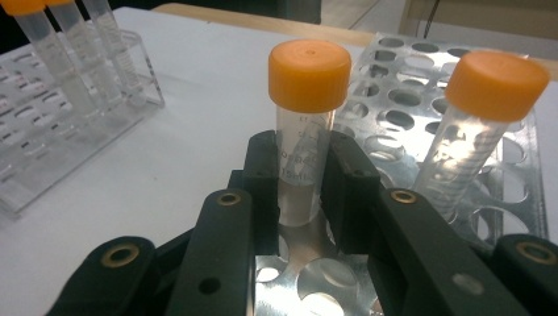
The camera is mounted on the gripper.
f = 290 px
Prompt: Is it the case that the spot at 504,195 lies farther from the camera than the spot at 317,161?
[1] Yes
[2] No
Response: [1]

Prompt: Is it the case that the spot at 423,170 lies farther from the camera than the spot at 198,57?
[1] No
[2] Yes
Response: [1]

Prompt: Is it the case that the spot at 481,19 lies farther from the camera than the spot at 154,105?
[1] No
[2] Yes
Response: [2]

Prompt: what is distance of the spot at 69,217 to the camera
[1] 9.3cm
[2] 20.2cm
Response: [2]

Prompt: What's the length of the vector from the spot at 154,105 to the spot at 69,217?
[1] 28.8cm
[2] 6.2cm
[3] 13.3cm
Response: [3]

